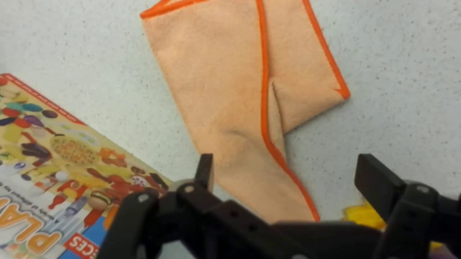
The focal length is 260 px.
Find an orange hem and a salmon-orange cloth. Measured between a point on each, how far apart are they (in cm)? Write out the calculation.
Orange hem: at (343, 91), depth ≈ 25.5 cm
Salmon-orange cloth: at (249, 67), depth ≈ 26.7 cm
Gap in the image plane ≈ 9.4 cm
Depth gap = 26.7 - 25.5 = 1.2 cm
Straight-line distance = sqrt(gap in the image plane^2 + depth gap^2) = sqrt(9.4^2 + 1.2^2) = 9.5 cm
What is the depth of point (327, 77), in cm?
25.4
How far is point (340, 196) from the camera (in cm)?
30.0
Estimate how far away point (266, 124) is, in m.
0.274
